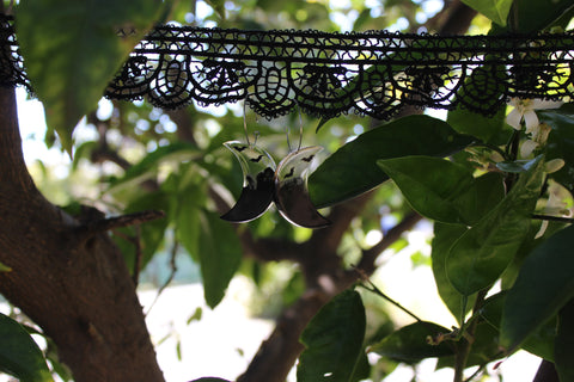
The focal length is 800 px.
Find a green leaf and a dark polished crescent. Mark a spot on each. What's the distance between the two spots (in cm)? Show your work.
Green leaf: pixel (376, 147), depth ≈ 36.5 cm
Dark polished crescent: pixel (297, 190), depth ≈ 37.0 cm
Gap across the image ≈ 4.1 cm
Depth gap = 37.0 - 36.5 = 0.5 cm
Distance = √(gap across the image² + depth gap²) = √(4.1² + 0.5²) = 4.1 cm
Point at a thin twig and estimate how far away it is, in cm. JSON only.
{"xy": [120, 221], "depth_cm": 42.8}
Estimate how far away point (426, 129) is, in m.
0.365
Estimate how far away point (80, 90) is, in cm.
24.3
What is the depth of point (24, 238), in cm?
41.9
